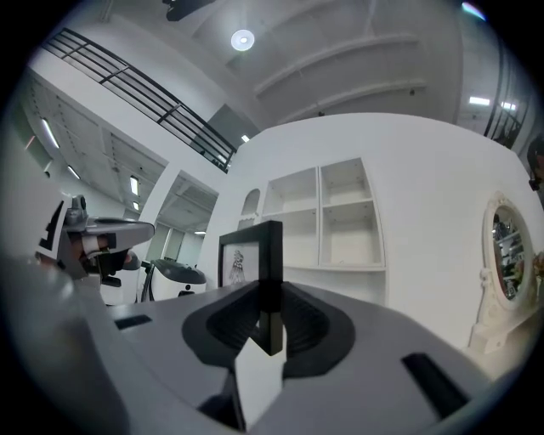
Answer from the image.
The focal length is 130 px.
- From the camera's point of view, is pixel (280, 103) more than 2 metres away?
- Yes
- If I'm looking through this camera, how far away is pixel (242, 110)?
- About 2.76 metres
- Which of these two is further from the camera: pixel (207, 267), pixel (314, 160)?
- Pixel (207, 267)
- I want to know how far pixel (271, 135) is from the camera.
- About 2.00 metres
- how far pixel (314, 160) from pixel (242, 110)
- About 3.04 metres
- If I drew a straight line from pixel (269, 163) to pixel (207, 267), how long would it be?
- About 1.55 metres
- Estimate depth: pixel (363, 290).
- About 0.56 metres
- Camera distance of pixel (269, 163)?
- About 1.59 metres
